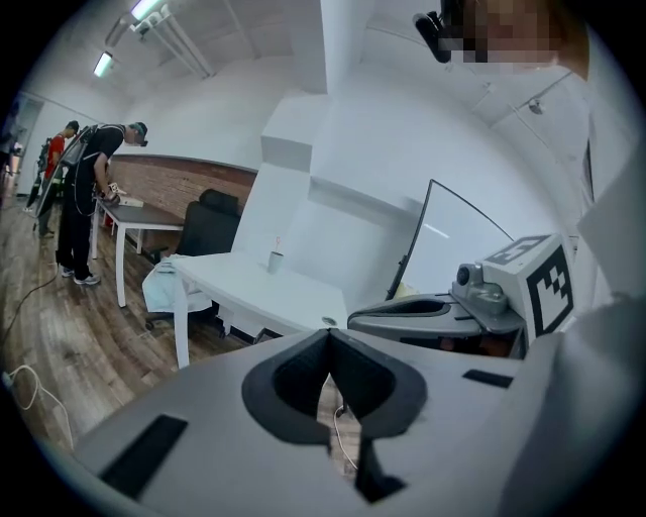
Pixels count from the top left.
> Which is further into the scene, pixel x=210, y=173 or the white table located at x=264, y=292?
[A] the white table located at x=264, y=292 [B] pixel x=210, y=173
[B]
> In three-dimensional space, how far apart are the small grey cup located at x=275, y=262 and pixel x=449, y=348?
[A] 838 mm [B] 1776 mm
[A]
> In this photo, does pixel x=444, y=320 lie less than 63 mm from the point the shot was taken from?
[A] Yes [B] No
[B]
